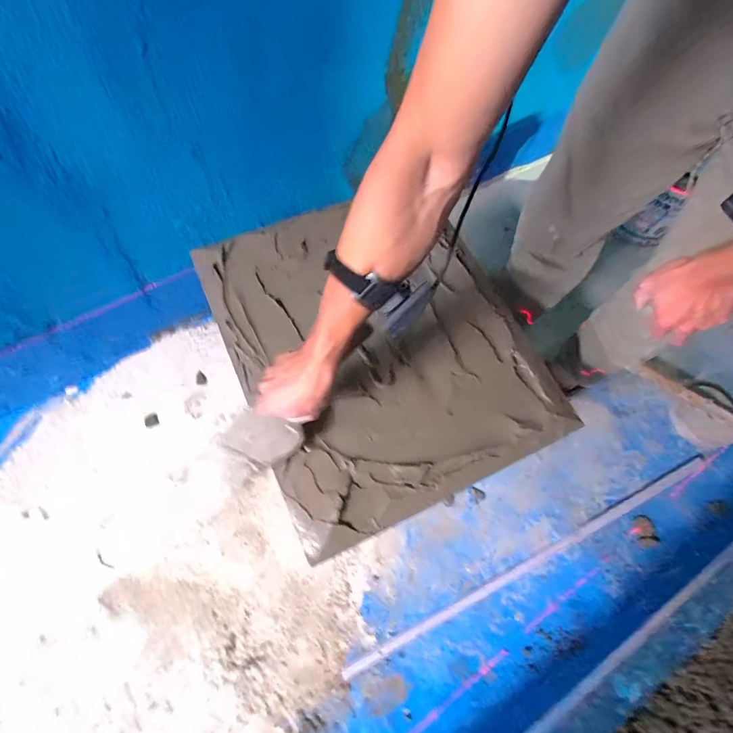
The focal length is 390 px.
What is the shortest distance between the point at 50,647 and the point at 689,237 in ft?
4.51

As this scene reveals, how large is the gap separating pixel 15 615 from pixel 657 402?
161.0 centimetres

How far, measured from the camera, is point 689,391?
101.2 centimetres

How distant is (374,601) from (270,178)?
95.3cm

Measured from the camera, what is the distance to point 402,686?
830mm

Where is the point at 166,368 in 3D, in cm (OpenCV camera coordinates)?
(-52.5, 0.6, 103.1)

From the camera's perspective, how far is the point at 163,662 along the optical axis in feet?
2.71

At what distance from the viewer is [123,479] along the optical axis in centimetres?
94.7

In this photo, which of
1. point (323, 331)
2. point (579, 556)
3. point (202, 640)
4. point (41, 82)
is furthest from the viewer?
point (579, 556)

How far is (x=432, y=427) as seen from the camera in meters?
0.66

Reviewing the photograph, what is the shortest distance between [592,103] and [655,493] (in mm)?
904

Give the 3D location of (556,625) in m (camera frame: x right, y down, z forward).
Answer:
(0.421, 0.574, 0.874)

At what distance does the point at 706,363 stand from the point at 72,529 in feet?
5.55

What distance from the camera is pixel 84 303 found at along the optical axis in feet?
2.75

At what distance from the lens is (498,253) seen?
1331mm

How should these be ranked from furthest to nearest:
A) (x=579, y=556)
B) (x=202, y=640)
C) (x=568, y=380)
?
1. (x=568, y=380)
2. (x=579, y=556)
3. (x=202, y=640)

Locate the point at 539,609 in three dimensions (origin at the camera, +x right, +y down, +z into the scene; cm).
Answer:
(39.0, 54.6, 88.5)

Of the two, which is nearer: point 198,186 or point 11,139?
point 11,139

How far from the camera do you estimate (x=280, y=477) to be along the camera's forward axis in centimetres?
62.1

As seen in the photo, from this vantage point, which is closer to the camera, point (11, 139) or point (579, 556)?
point (11, 139)

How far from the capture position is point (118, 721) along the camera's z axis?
0.78 metres

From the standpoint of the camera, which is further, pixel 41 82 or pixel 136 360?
pixel 136 360

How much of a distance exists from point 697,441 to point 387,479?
3.059ft
